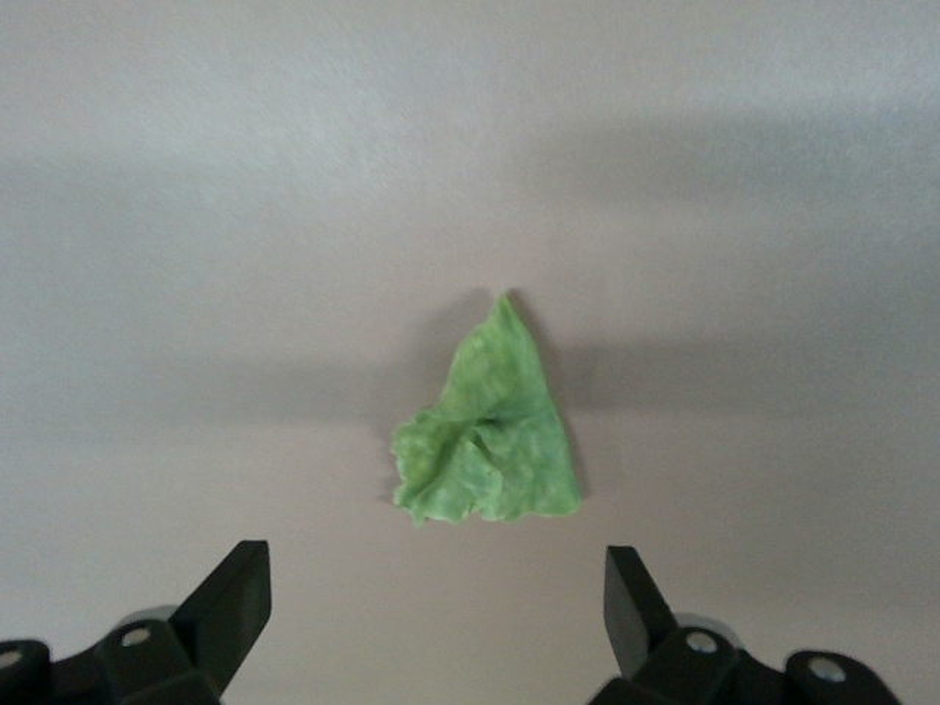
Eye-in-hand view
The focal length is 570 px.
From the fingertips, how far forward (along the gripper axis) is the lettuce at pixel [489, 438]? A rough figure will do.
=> 5 inches.
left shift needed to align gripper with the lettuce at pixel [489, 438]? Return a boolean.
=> False
